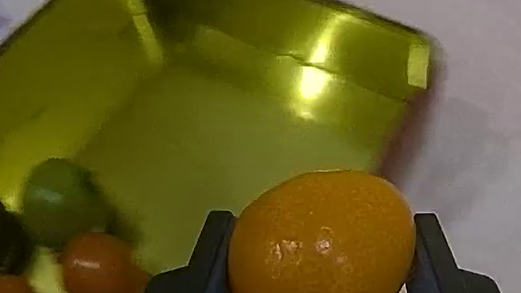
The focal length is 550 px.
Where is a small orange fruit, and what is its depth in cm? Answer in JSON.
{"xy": [322, 270], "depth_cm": 9.3}
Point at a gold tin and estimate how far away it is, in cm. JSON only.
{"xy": [389, 53], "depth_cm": 21.7}
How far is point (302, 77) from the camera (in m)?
0.253
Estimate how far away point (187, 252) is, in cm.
20.2
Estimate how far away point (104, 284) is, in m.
0.171
